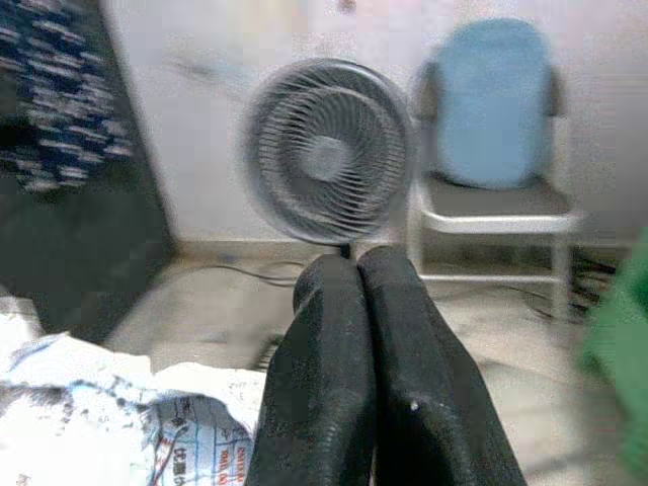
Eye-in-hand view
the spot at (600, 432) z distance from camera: 0.88 meters.
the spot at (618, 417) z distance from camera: 0.90 meters.
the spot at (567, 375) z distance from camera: 1.00 meters.
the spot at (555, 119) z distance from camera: 1.08 meters.
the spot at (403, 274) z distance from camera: 0.08 meters.
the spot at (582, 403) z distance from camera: 0.94 meters.
